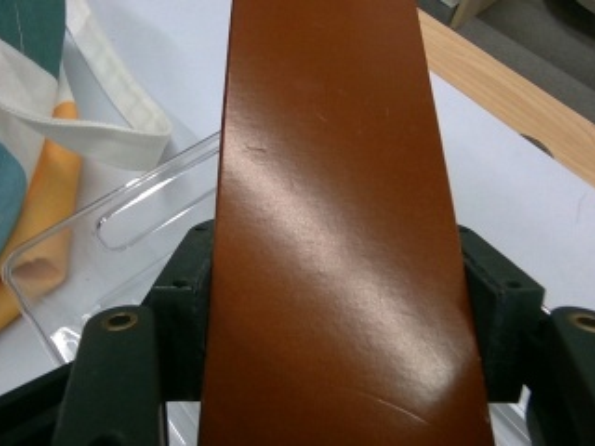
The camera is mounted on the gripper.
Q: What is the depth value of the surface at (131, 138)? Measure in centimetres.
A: 21.0
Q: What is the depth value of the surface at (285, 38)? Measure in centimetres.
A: 11.2
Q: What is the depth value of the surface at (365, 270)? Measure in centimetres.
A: 8.2
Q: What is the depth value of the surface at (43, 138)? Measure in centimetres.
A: 21.7
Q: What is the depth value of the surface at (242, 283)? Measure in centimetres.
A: 8.0
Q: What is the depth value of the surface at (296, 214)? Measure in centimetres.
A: 8.6
